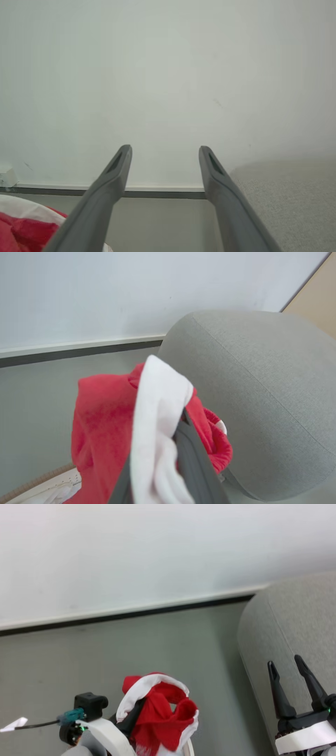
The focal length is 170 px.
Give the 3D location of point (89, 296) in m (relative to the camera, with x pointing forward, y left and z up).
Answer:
(0.529, 0.247, 0.256)

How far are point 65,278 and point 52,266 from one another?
0.041 metres

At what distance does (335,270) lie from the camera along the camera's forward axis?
1.114 meters

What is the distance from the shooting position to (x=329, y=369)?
1.627ft

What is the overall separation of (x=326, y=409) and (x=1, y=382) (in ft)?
2.890

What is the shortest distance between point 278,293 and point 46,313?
4.735 ft

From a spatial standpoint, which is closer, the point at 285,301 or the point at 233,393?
the point at 233,393

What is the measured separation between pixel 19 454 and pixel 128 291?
58.3 cm

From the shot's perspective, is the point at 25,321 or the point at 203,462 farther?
the point at 25,321

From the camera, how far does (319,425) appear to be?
13.85 inches

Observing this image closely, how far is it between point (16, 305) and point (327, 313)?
5.663 feet

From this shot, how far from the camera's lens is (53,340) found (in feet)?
1.855

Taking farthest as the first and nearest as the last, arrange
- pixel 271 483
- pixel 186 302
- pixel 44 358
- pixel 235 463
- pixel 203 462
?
pixel 186 302
pixel 44 358
pixel 235 463
pixel 271 483
pixel 203 462

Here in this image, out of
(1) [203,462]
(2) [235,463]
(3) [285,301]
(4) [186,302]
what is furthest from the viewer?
(3) [285,301]

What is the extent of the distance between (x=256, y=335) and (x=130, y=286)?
0.436 m

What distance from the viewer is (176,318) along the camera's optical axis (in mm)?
845

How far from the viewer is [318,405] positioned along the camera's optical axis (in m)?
0.377

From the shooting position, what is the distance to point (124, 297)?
0.604 m

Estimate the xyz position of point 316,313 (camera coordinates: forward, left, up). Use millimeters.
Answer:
(1245, -1080, 474)

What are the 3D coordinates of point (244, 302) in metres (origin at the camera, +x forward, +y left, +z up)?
(1.083, -0.476, 0.470)

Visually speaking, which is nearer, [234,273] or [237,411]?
[237,411]

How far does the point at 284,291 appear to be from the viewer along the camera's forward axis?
4.208 ft

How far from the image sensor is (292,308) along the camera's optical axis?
135.4 centimetres
